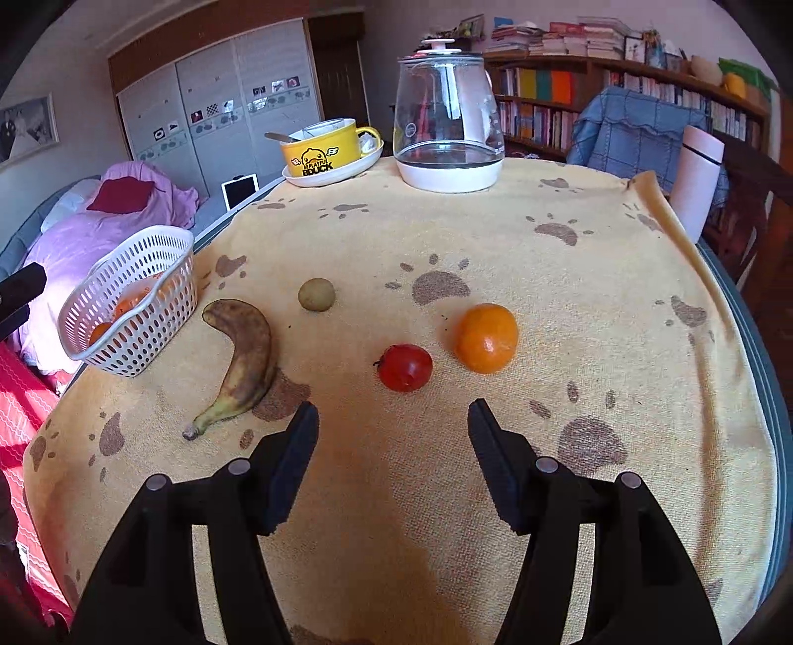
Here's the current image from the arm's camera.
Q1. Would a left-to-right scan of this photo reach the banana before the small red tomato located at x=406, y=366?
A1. Yes

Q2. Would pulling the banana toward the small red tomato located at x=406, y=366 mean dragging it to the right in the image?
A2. Yes

